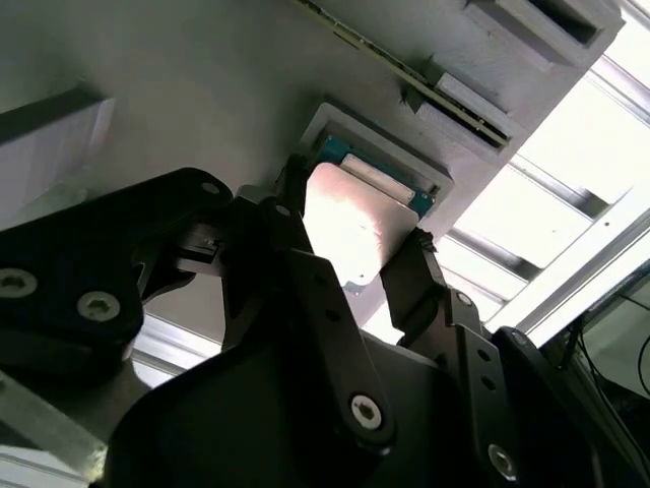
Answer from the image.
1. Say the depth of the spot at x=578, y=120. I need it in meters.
About 0.155 meters.
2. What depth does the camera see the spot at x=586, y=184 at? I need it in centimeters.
Looks like 16.9 centimeters.
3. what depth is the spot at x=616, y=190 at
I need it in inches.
Looks like 6.7 inches.
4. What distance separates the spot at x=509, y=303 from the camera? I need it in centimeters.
Its depth is about 20.5 centimeters.
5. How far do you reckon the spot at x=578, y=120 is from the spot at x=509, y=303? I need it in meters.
Close to 0.093 meters.
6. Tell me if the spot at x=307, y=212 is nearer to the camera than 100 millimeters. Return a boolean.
false
